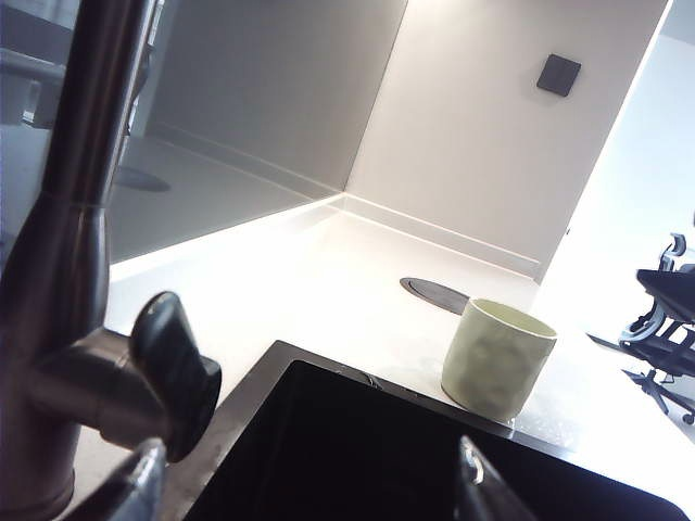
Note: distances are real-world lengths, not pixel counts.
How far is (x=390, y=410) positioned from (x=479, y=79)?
1036mm

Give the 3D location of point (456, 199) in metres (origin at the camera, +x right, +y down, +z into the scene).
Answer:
(0.266, -0.167, 1.312)

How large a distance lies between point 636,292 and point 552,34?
2.788 meters

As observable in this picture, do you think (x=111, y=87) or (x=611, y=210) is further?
(x=611, y=210)

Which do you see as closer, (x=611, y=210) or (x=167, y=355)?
(x=167, y=355)

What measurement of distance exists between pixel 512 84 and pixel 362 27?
0.492 meters

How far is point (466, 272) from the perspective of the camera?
3.718 feet

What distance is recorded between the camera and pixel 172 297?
0.446 ft

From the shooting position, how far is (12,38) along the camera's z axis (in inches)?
9.61

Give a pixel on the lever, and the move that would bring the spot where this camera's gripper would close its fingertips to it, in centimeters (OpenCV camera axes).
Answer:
(175, 375), offset (-4.8, -0.2, 6.1)

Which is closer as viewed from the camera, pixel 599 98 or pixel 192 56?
pixel 192 56

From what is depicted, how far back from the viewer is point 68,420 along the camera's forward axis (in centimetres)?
19.8

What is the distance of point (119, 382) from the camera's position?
0.188m

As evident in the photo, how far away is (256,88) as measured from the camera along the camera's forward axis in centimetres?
56.1

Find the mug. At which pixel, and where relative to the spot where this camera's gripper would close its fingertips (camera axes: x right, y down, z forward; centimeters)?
[496, 356], offset (13.9, 5.0, 36.1)

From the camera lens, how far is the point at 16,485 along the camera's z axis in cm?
20.3

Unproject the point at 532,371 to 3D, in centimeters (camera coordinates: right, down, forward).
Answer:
(16.6, 10.4, 46.7)

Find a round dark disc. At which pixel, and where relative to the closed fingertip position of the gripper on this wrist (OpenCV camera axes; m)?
(433, 294), offset (0.140, 0.018, 0.740)

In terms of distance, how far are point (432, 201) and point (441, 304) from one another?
57.6cm

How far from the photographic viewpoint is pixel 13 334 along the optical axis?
0.186 m
